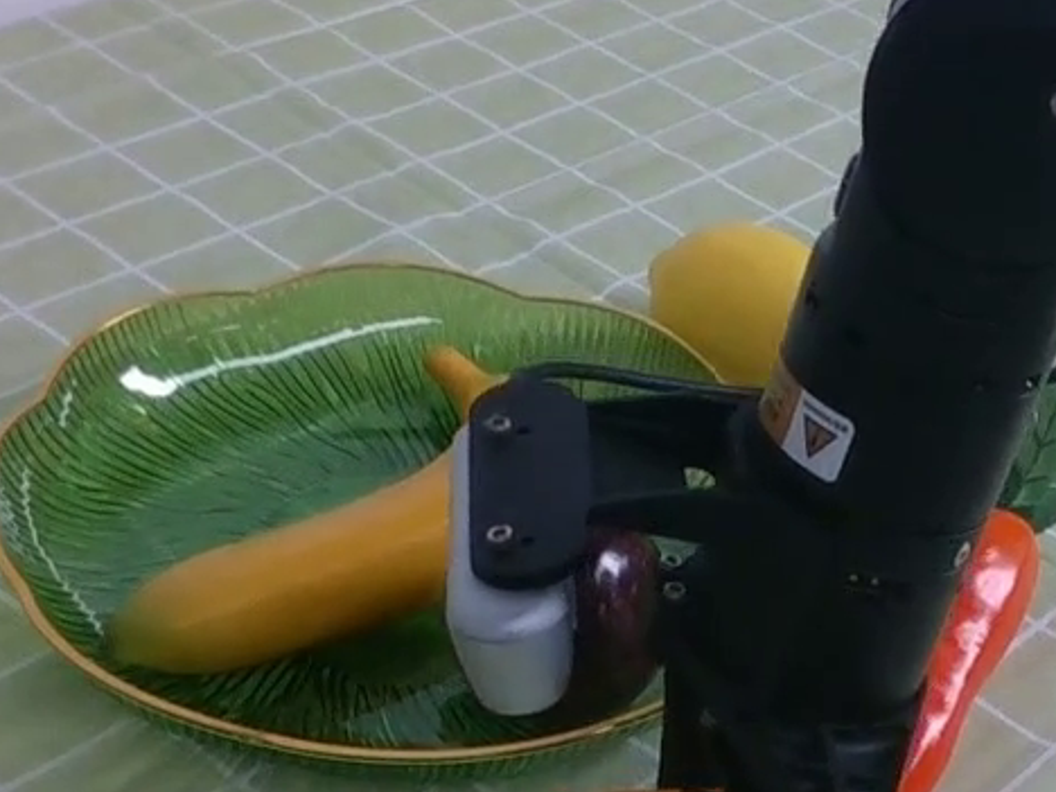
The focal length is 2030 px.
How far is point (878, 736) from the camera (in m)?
0.443
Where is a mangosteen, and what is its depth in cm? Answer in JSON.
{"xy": [619, 610], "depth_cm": 44.6}
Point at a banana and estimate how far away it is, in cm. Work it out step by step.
Position in the image: (292, 574)
Endpoints: (273, 532), (320, 644)
Size in pixels = √((320 - 273)² + (644 - 532)²) = 121 px
Real size ≈ 3.5 cm
Depth = focal length × real size / size in pixels = 2030 × 3.5 / 121 = 58.7 cm
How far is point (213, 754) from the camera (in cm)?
56.6
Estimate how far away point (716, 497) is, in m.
0.423
